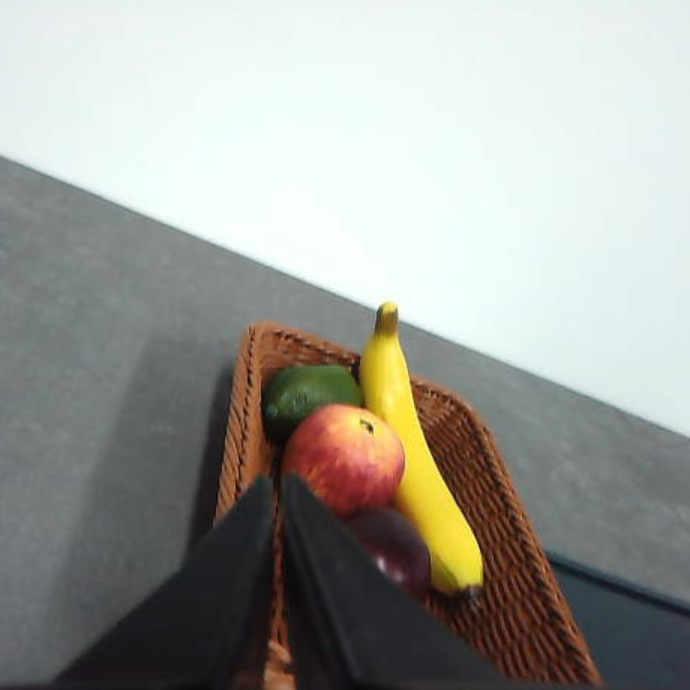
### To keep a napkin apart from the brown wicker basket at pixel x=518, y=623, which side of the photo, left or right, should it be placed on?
left

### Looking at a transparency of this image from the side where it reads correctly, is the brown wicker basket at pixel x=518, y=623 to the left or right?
right

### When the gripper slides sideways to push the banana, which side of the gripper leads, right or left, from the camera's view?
right

